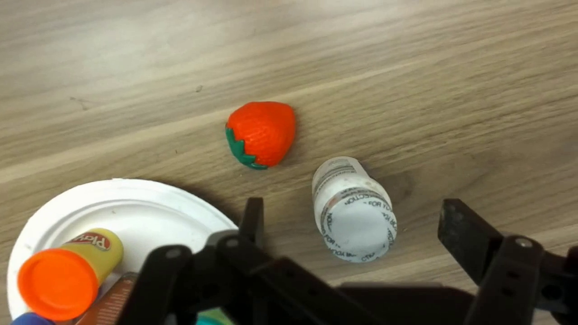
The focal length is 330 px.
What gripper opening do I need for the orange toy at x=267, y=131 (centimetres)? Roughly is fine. ~5 centimetres
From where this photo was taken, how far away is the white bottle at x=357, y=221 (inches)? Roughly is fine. ~7 inches
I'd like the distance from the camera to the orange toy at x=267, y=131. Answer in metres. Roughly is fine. ~0.21 metres
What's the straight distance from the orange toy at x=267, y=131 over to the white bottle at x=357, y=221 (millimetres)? ~80 millimetres
